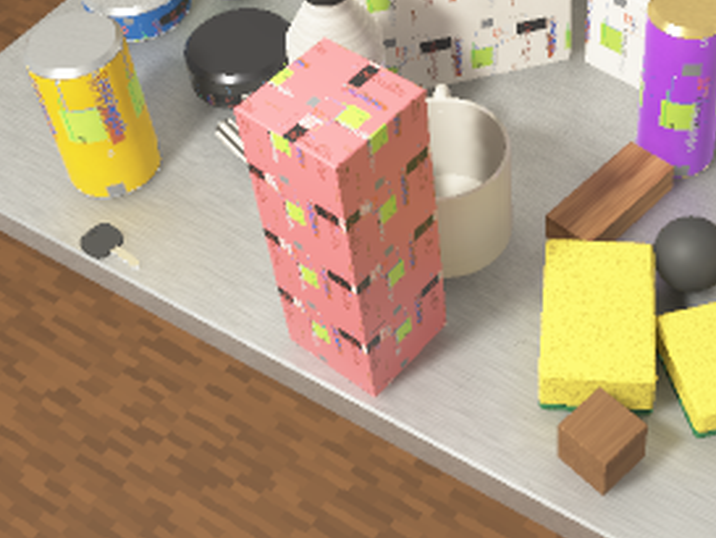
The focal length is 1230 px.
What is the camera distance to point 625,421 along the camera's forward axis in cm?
68.3

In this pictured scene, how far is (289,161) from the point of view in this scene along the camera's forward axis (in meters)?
0.62

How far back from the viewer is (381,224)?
0.65 m

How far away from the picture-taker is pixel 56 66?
30.93 inches

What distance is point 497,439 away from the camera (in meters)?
0.72

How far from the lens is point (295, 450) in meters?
1.50

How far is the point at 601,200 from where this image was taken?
0.80 m
